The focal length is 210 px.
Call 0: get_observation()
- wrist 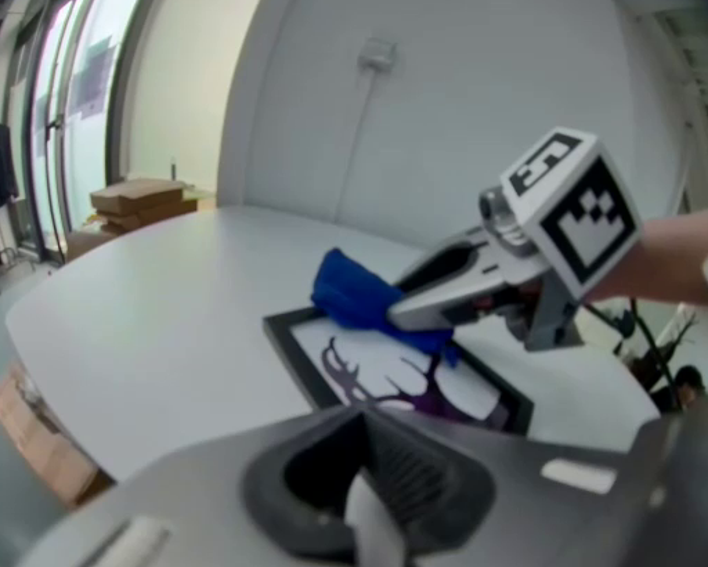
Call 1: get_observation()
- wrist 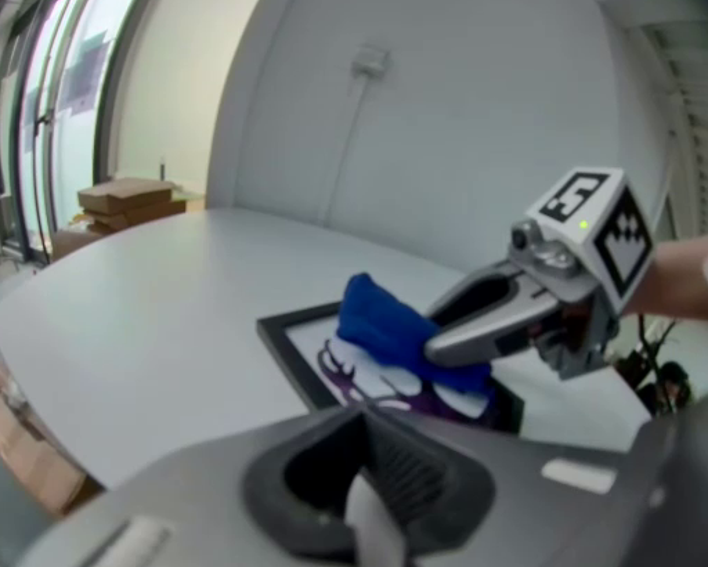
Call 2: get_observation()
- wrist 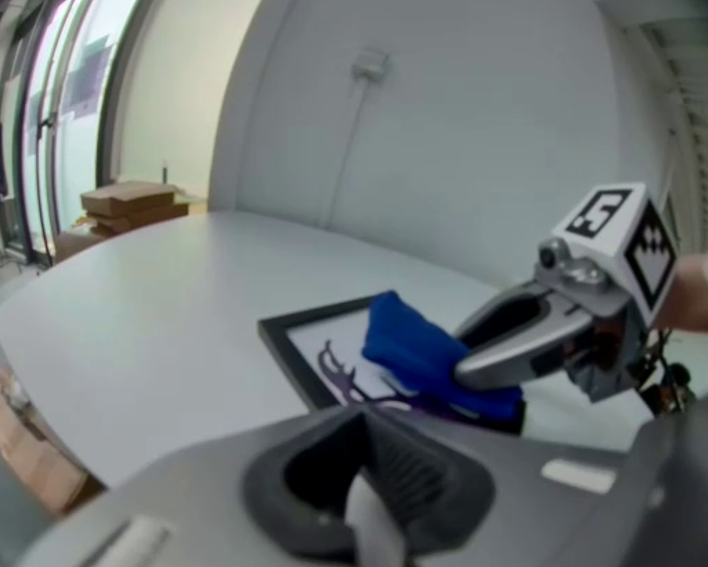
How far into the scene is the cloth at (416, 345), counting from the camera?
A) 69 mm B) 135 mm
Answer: B
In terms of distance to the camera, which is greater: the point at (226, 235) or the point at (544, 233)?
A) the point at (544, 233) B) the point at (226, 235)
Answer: A
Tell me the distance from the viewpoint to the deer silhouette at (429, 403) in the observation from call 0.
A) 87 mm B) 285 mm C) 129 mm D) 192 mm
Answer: C
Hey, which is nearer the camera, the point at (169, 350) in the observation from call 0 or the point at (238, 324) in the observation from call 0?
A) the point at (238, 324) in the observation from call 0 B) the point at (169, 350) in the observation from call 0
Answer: B
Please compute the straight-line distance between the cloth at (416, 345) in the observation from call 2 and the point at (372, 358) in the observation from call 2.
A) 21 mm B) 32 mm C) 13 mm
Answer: B
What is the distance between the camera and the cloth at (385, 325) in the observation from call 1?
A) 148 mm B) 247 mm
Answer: A
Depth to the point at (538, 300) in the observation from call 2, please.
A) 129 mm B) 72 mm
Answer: A
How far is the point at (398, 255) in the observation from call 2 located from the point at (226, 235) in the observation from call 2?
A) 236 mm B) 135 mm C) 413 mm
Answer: C
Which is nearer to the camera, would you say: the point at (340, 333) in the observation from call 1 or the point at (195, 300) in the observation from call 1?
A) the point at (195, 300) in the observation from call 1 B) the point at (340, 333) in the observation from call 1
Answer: B
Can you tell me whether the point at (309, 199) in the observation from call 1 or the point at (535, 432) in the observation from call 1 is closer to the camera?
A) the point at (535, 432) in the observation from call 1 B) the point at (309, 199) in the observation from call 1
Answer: A
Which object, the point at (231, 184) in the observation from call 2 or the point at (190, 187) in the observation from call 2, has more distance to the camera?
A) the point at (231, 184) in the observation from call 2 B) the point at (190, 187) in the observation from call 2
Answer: B
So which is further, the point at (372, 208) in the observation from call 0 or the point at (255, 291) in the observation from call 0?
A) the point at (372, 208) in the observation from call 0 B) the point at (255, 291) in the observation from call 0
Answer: A
